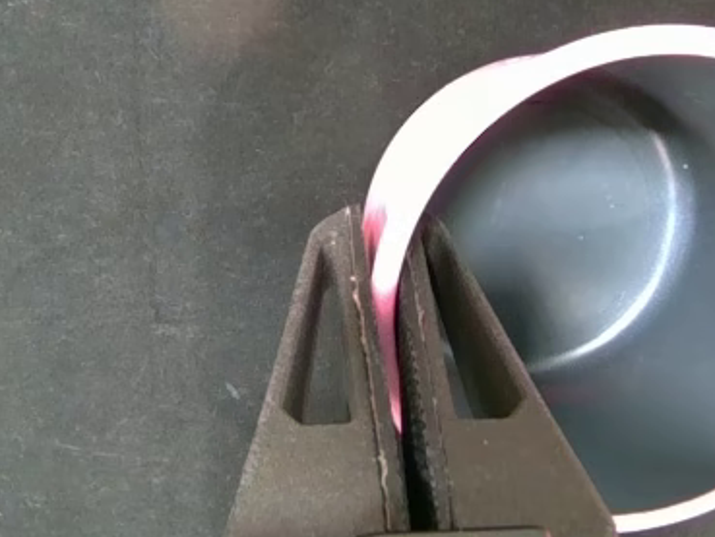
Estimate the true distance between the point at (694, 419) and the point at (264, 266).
0.098 m
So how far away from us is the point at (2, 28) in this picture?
0.128 m
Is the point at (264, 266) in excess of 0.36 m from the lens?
no
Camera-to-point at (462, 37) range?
0.139 m
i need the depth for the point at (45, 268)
0.144 m
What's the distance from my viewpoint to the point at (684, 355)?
0.142 m
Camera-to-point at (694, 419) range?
0.132 m
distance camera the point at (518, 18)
0.139 m
